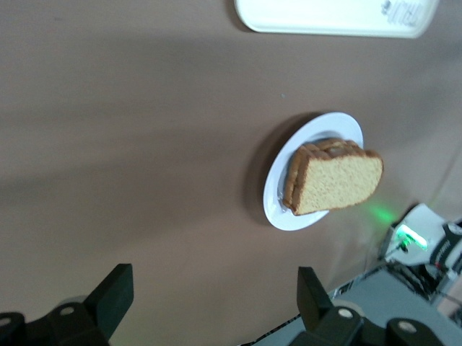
What is the separation between the fingertips and the plate at (279, 210), in mm? Answer in a sentence.
It's 313 millimeters.
Is the slice at (339, 179) sitting left or right of the fingertips? Tell me briefly.
Looks like right.
Camera-to-slice at (339, 179) range, in mm? Tell me briefly.
433 millimeters from the camera.
Self-check: in my camera frame, up or down to aim at the slice at (339, 179)? Answer in a sentence.
Go up.
